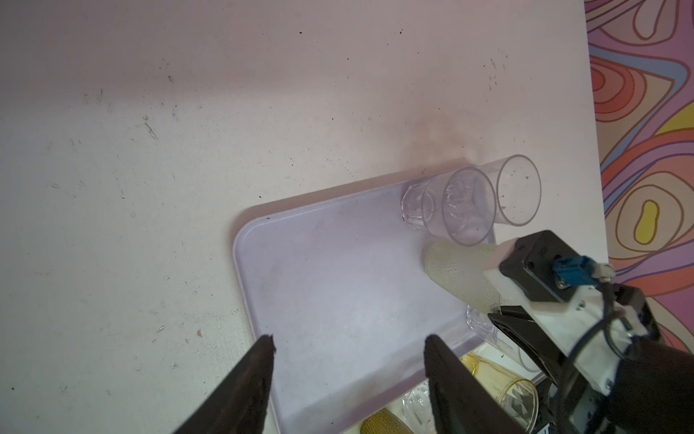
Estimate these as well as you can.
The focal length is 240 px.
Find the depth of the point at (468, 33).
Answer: 387mm
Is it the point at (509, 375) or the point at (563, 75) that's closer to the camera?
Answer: The point at (509, 375)
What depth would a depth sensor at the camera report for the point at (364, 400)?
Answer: 325mm
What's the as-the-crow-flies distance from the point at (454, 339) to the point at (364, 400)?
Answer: 165mm
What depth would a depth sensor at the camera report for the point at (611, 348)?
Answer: 154mm
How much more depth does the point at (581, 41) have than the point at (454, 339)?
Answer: 121mm
